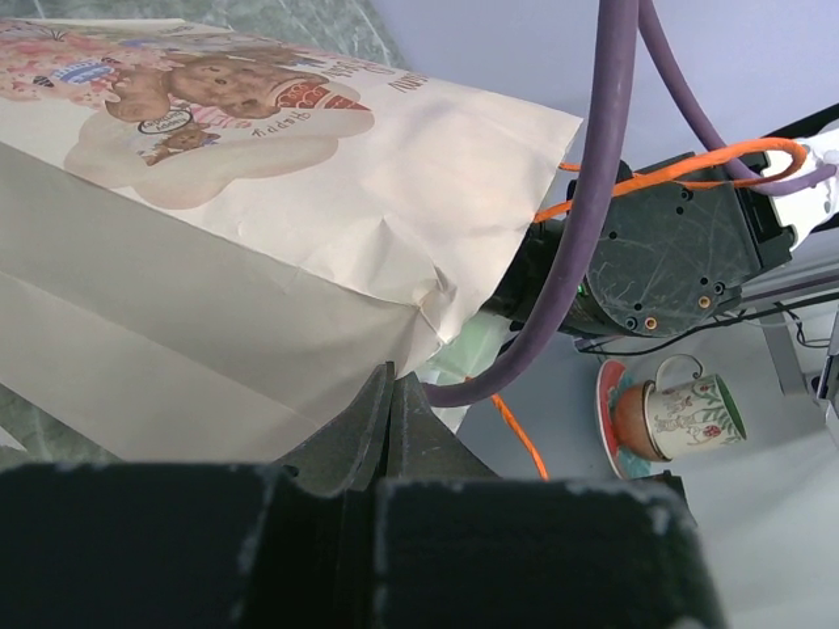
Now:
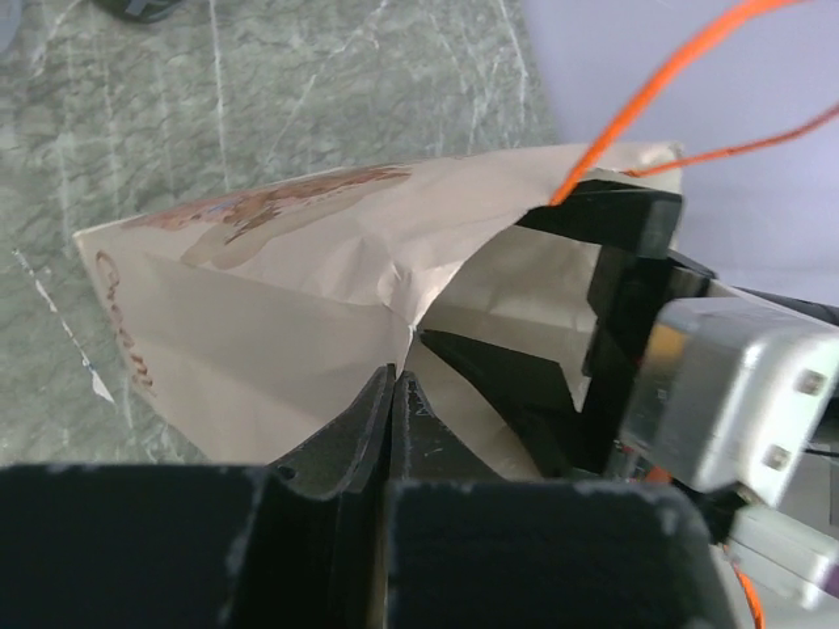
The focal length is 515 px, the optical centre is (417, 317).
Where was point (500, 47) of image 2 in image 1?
[354, 27]
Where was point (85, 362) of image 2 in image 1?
out of view
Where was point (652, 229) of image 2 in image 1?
moved
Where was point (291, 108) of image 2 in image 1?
hidden
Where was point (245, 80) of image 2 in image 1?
hidden
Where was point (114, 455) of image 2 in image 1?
hidden
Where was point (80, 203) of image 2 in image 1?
out of view
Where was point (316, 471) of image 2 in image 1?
on the gripper
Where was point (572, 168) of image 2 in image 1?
moved
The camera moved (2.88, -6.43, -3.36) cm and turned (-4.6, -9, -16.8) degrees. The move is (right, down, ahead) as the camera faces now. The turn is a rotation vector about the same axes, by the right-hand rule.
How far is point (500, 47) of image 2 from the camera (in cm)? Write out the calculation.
In image 1: (354, 27)
Lens distortion: small
Corrected for the turn = (354, 27) rotated by (4.6, 9, 16.8) degrees = (531, -26)
Disparity in y = -26 - 47 = -73 px
Pixels from centre = -26 - 317 = -343 px
Depth = (focal length * move down - pixels from centre * move ahead) / disparity = (515 * (-6.43) - (-343) * (-3.36)) / (-73) = (-3311.45 - 1152.48) / (-73) = -4463.93 / (-73) = 61.1 cm
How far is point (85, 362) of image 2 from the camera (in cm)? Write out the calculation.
In image 1: out of view, so can't triangulate
Estimated depth ≈ 32.5 cm
